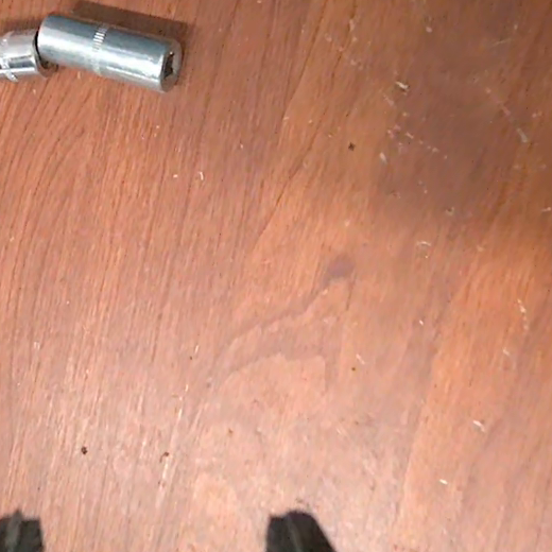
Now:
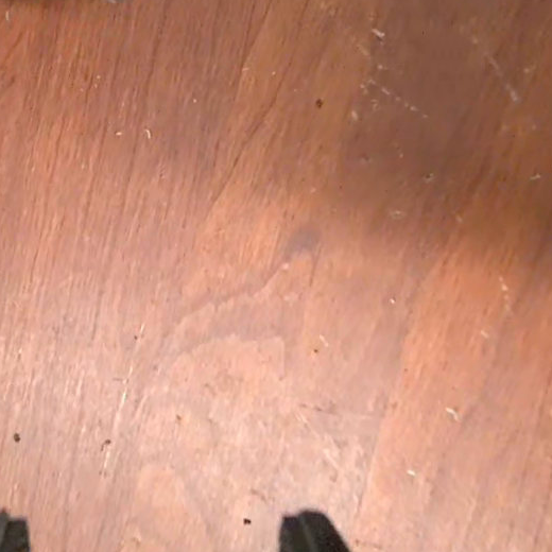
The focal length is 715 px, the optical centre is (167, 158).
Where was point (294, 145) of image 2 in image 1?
[330, 184]
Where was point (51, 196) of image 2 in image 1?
[116, 232]
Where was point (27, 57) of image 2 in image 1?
[95, 111]
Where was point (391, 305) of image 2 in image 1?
[420, 326]
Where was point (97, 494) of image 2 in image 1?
[156, 503]
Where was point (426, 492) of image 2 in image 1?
[457, 499]
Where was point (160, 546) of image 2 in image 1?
out of view
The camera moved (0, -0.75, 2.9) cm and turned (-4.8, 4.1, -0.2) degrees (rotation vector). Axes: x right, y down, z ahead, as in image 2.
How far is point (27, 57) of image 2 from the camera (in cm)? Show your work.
Same point in image 1: (95, 111)
Lens distortion: small, but non-square pixels can throw off triangulation
Estimated depth ≈ 21.6 cm
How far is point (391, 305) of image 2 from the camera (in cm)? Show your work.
Same point in image 1: (420, 326)
Lens distortion: small, but non-square pixels can throw off triangulation
Estimated depth ≈ 18.5 cm
